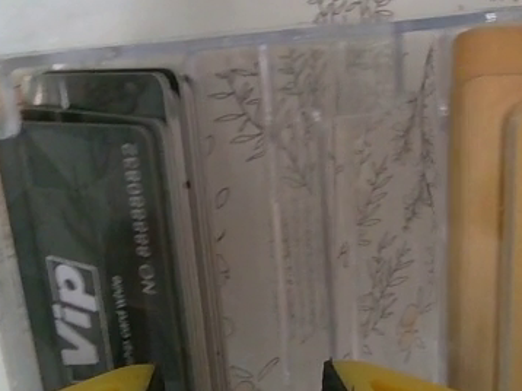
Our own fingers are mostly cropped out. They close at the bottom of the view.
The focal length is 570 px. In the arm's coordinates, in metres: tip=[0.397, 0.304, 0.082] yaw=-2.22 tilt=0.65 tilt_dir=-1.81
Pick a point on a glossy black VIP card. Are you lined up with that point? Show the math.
Glossy black VIP card: at (96, 245)
Spot straight below the gripper: (215, 365)
Gap right in the picture ≈ -0.012 m
Gap up in the picture ≈ 0.020 m
Picture right, in the arm's axes = (cos(yaw), sin(yaw)) = (cos(-2.22), sin(-2.22)) = (-0.605, -0.797)
Picture up, in the arm's axes = (-sin(yaw), cos(yaw)) = (0.797, -0.605)
Move = gap right × picture right + gap up × picture up = -0.012 × (-0.605, -0.797) + 0.020 × (0.797, -0.605) = (0.023, -0.003) m
New position = tip + move = (0.397, 0.304) + (0.023, -0.003) = (0.420, 0.301) m
Length of the move = √(0.023² + (-0.003)²) = 0.023 m
Lined up (within 0.02 m)? 0.023 ≥ 0.02, so no
